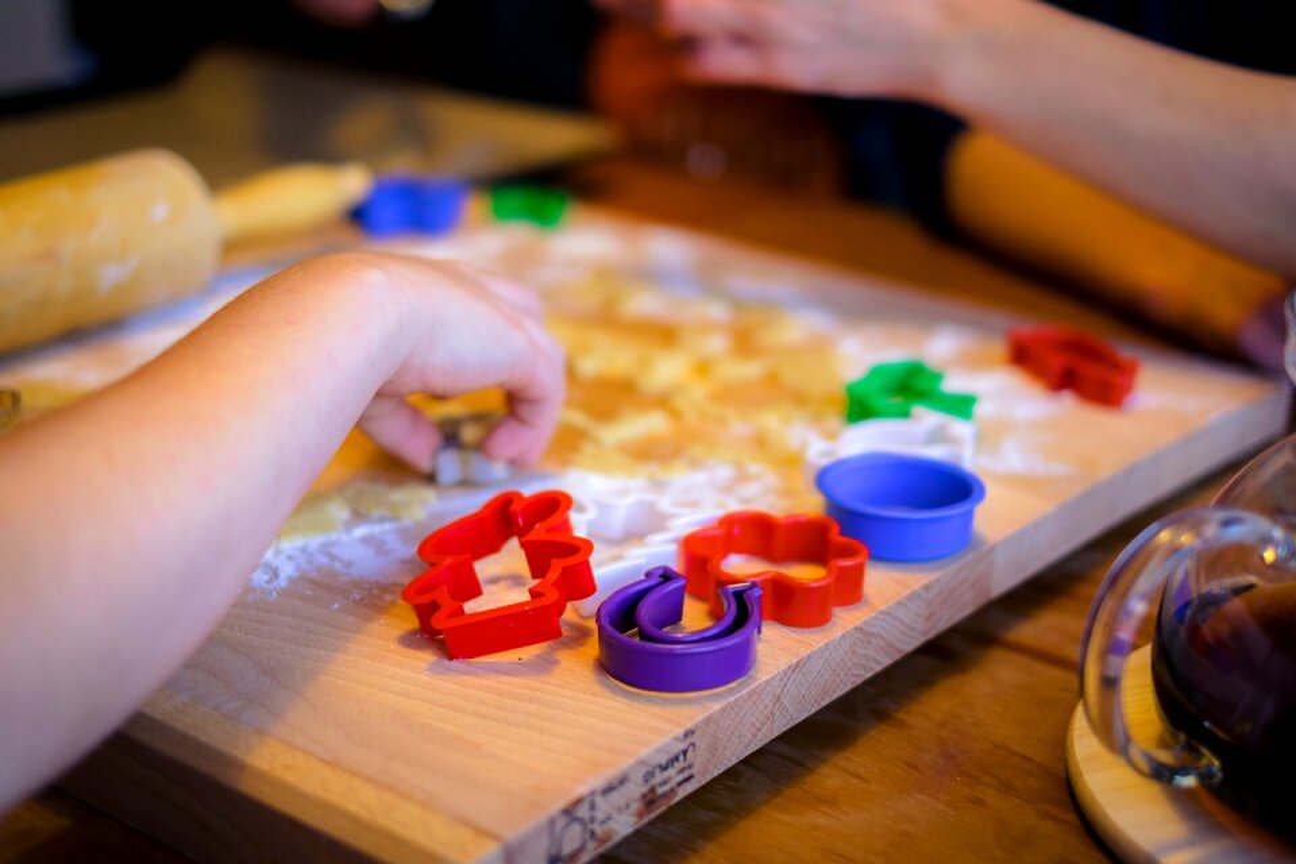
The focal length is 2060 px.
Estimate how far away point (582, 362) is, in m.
0.98
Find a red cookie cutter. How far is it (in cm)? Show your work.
Pixel: (485, 540)
Endpoints: (419, 625), (570, 532)
Size in the image = √((570 - 419)² + (625 - 532)²) = 177 px
Actual size ≈ 6.5 cm
Distance from the camera = focal length · actual size / size in the image = 2060 · 6.5 / 177 = 75.6 cm
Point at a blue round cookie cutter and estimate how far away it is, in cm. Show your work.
Pixel: (902, 504)
Endpoints: (816, 485), (971, 517)
Size in the image = √((971 - 816)² + (517 - 485)²) = 158 px
Actual size ≈ 6.2 cm
Distance from the camera = focal length · actual size / size in the image = 2060 · 6.2 / 158 = 80.8 cm
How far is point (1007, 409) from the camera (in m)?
0.93
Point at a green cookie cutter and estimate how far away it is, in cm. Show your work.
Pixel: (903, 393)
Endpoints: (847, 392), (975, 397)
Size in the image = √((975 - 847)² + (397 - 392)²) = 128 px
Actual size ≈ 5.7 cm
Distance from the camera = focal length · actual size / size in the image = 2060 · 5.7 / 128 = 91.7 cm
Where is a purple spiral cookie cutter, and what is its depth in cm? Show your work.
Pixel: (671, 648)
Endpoints: (598, 633), (755, 637)
Size in the image = √((755 - 598)² + (637 - 633)²) = 157 px
Actual size ≈ 5.4 cm
Distance from the camera = focal length · actual size / size in the image = 2060 · 5.4 / 157 = 70.9 cm
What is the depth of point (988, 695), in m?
0.77
